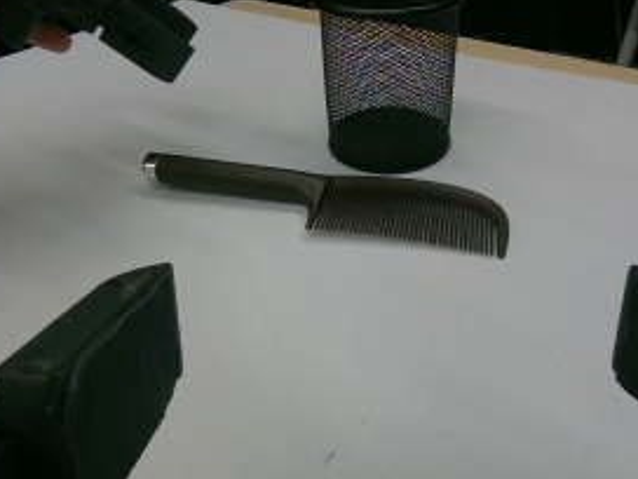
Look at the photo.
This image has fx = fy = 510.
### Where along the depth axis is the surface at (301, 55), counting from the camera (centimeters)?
Roughly 48.9 centimeters from the viewpoint.

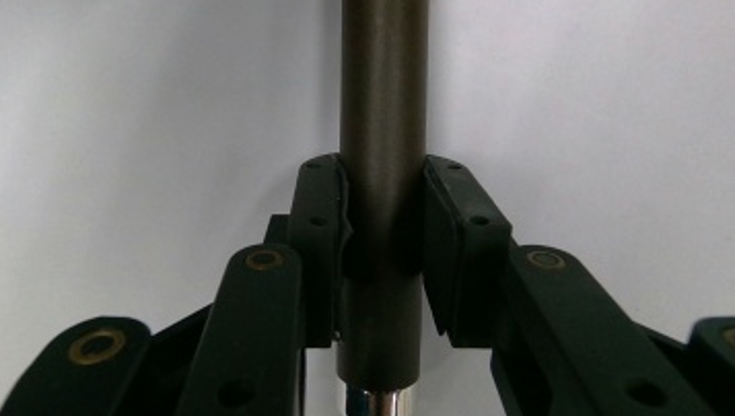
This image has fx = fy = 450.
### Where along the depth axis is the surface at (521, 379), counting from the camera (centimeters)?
Roughly 7.1 centimeters from the viewpoint.

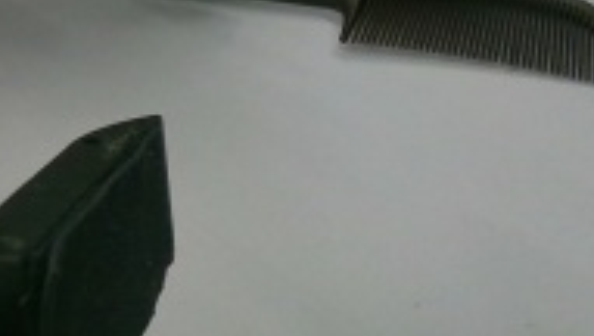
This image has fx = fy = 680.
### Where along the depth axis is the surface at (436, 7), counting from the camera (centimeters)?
Roughly 26.8 centimeters from the viewpoint.

